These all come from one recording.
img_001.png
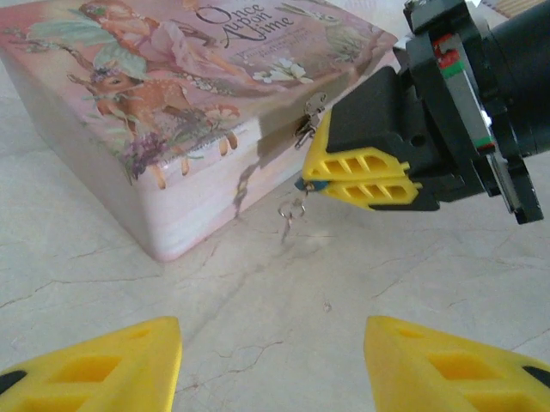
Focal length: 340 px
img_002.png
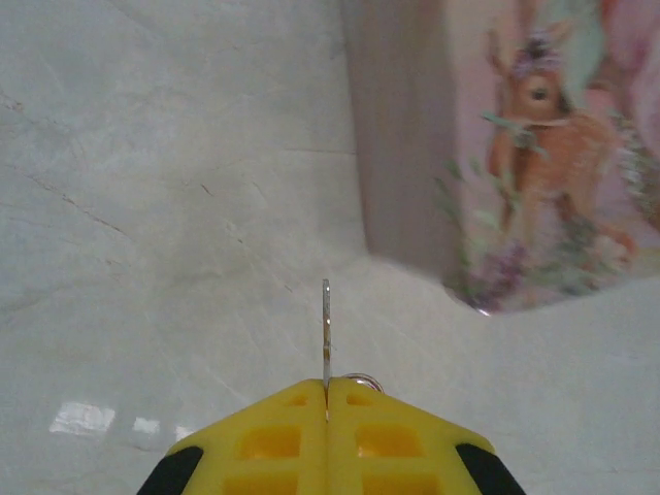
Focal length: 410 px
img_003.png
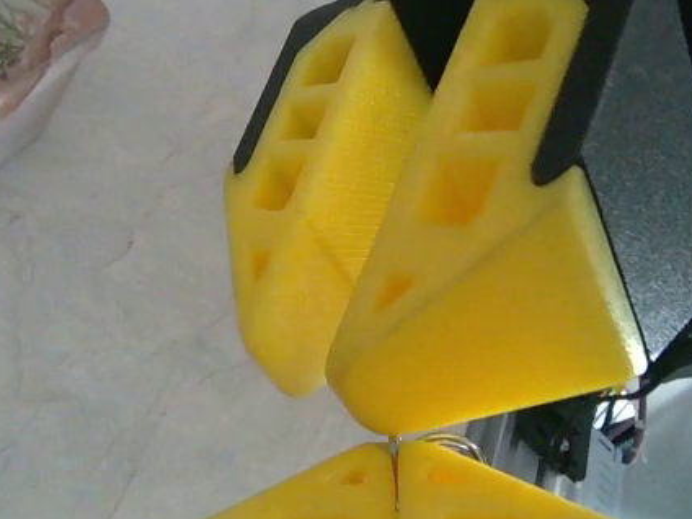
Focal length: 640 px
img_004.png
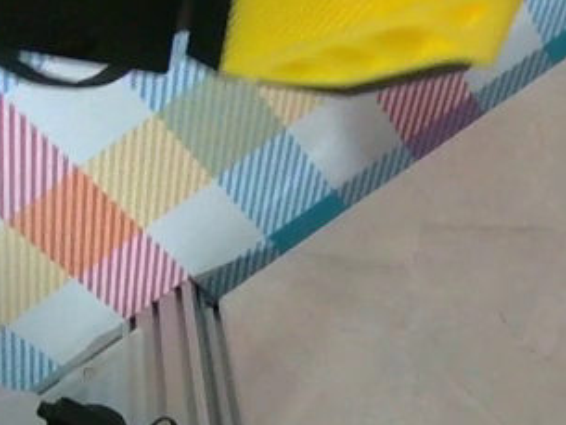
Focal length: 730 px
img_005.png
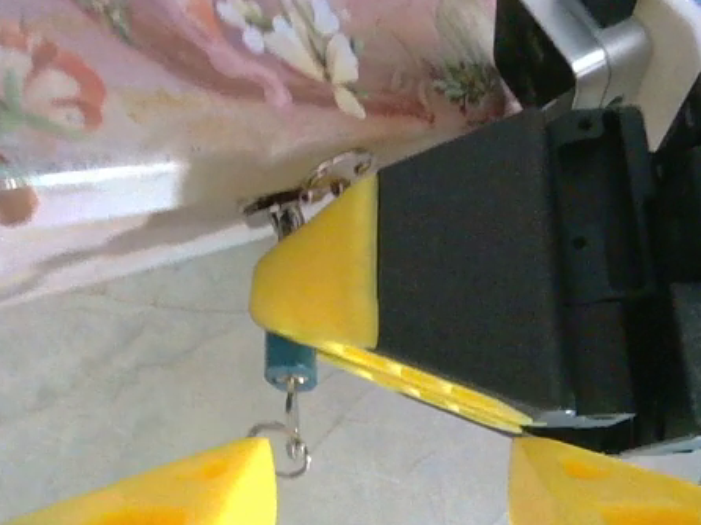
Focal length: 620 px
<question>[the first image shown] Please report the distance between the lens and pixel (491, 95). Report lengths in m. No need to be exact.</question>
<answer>About 0.12 m</answer>
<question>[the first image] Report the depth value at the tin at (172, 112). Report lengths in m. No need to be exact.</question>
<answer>About 0.18 m</answer>
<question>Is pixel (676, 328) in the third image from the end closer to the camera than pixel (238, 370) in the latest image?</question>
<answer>Yes</answer>
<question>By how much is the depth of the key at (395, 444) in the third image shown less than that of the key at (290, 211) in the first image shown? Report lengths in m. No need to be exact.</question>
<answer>0.16 m</answer>
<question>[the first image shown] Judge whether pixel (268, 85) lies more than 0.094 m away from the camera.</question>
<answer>Yes</answer>
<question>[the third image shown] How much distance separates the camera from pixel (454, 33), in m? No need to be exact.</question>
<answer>About 0.12 m</answer>
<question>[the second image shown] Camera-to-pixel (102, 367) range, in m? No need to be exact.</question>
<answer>About 0.18 m</answer>
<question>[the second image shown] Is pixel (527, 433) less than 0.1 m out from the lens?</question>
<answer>No</answer>
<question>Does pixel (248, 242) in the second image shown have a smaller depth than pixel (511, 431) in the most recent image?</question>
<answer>No</answer>
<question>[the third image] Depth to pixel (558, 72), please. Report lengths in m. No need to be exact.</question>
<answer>About 0.07 m</answer>
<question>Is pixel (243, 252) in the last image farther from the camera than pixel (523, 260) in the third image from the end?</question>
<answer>Yes</answer>
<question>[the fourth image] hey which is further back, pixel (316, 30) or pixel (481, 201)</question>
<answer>Pixel (481, 201)</answer>
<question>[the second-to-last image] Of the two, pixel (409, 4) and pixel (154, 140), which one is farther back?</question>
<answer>Pixel (154, 140)</answer>
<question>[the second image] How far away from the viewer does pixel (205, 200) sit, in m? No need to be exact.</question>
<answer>About 0.18 m</answer>
